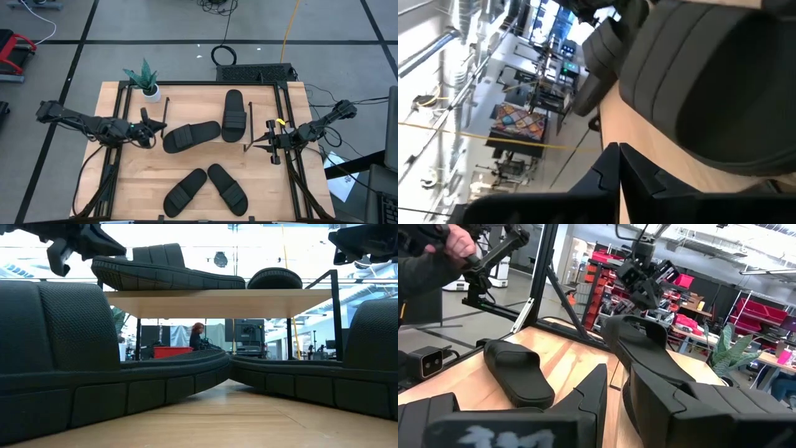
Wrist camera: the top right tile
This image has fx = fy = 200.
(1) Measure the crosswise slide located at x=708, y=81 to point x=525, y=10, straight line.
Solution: 535.3 cm
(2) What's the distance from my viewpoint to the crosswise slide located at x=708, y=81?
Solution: 12.9 cm
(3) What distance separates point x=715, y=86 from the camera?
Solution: 13.1 cm
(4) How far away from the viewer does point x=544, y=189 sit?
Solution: 474.6 cm
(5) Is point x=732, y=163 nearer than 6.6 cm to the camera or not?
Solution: no
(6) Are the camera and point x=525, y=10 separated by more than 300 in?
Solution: no
